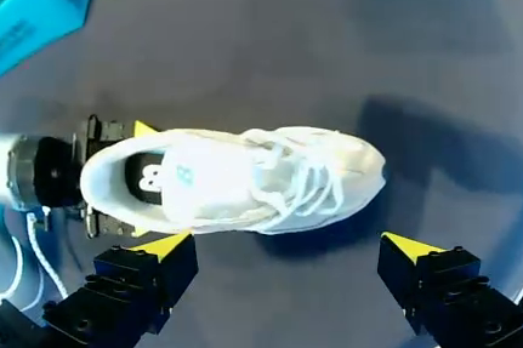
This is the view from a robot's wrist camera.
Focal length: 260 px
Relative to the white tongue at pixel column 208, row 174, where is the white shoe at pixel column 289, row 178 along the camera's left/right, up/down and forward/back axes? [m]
right by 0.062 m; down by 0.004 m; forward by 0.012 m
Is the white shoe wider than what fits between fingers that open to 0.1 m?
nope
